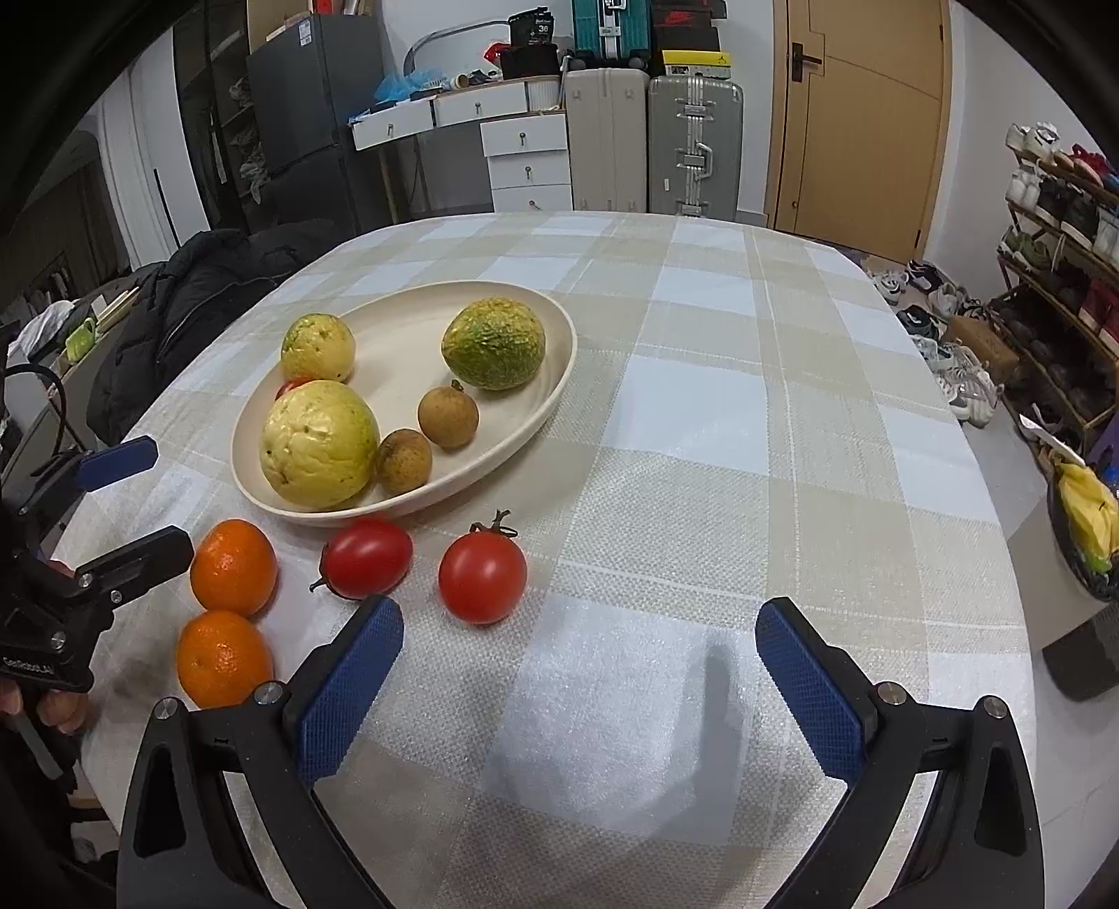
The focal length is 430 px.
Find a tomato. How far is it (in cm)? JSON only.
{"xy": [483, 569], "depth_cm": 13.4}
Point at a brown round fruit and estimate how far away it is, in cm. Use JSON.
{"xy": [448, 412], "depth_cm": 18.3}
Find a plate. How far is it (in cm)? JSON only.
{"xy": [398, 329], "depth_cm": 28.6}
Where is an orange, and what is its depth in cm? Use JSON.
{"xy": [235, 569], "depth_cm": 12.4}
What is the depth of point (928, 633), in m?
0.125
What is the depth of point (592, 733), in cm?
11.9
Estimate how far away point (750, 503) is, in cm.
17.5
